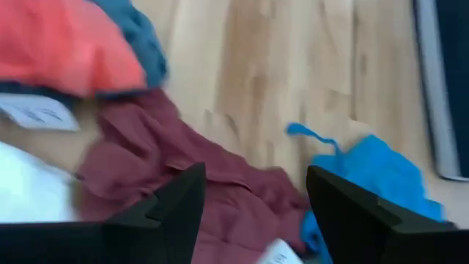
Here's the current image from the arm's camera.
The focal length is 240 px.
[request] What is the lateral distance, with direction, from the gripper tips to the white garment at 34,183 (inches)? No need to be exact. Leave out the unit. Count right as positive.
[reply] -6
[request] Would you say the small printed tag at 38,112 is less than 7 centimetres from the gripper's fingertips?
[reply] no
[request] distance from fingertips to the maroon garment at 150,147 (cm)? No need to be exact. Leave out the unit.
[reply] 9
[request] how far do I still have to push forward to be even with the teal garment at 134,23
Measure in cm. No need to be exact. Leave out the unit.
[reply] 12
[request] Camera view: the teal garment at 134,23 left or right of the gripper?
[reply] left
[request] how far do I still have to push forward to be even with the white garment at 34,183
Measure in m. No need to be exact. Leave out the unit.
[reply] 0.04
